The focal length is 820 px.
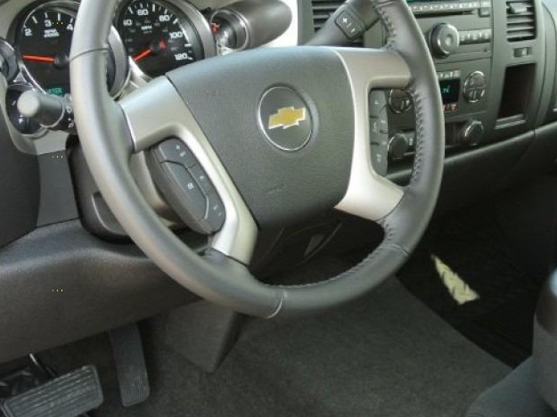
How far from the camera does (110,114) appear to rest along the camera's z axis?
98cm

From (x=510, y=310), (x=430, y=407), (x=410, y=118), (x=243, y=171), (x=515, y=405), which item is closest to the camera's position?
(x=243, y=171)

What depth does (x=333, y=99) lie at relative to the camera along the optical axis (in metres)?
1.20

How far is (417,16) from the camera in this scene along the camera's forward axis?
1.72 meters

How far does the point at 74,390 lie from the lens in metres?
1.94

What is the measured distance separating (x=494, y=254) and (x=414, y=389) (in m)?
0.72

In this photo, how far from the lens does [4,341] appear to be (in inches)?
55.8

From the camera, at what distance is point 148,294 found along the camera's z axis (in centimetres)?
153

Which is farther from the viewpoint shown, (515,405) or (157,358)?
(157,358)

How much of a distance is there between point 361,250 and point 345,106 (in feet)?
4.25

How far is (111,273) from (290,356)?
840 millimetres

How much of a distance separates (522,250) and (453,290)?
36 centimetres

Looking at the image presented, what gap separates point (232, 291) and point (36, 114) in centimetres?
35

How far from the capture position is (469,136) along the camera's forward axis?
188cm

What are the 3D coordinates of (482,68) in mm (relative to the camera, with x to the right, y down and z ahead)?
(471, -324, 1848)

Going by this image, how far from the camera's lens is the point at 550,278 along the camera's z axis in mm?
1440

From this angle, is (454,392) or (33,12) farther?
(454,392)

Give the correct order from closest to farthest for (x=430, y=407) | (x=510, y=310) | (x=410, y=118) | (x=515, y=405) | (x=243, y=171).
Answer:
1. (x=243, y=171)
2. (x=515, y=405)
3. (x=410, y=118)
4. (x=430, y=407)
5. (x=510, y=310)

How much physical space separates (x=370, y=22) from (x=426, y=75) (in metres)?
0.13

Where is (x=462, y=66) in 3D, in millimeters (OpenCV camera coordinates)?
(411, -319, 1798)

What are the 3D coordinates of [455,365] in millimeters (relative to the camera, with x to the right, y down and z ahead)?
(468, 415, 2137)

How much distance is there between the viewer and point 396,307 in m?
2.34
